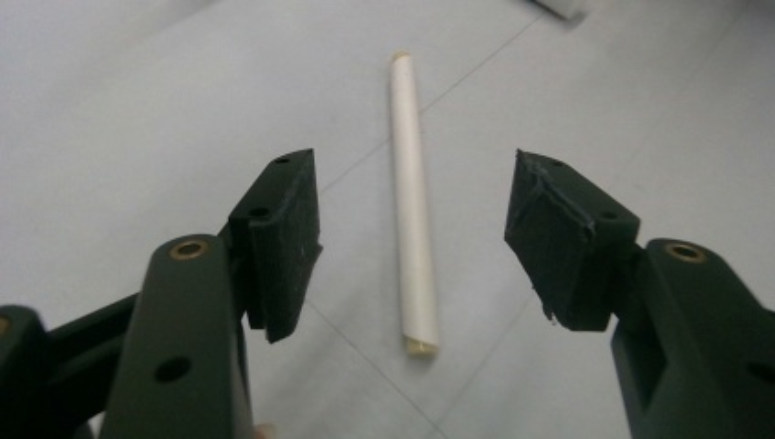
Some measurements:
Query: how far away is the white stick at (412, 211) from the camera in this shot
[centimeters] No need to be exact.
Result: The white stick at (412, 211) sits about 16 cm away.
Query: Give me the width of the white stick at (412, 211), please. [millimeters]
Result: Looks like 12 mm.
